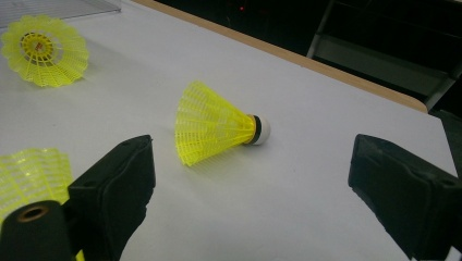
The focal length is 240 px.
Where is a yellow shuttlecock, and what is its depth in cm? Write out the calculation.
Pixel: (44, 50)
Edge pixels: (44, 15), (44, 85)
Size in pixels = 85 - 15 = 70 px
Actual size: about 6.5 cm
Depth = focal length * actual size / size in pixels = 240 * 6.5 / 70 = 22.3 cm
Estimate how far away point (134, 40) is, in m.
0.345
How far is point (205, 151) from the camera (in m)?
0.173
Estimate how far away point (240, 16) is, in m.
1.802
